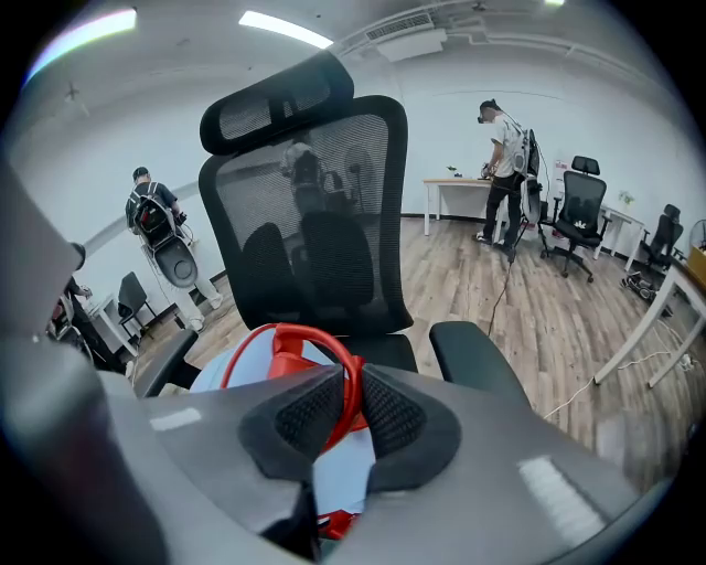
Q: Let me check the distance from the spot at pixel x=417, y=199 to the desk at x=450, y=182. Measure in centimetres.
A: 128 centimetres.
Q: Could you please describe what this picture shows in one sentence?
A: A gripper's dark-padded jaws are around a red looped object in front of a black mesh office chair, in a white-walled room with a wood-look floor where people wearing backpack-like gear stand near tables.
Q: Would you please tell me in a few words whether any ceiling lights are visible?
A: Yes, there are.
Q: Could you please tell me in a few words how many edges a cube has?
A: It has twelve edges.
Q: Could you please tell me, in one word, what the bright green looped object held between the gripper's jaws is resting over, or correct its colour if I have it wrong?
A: Red
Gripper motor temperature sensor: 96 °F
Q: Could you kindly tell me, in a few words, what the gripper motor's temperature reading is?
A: It is 96 °F.
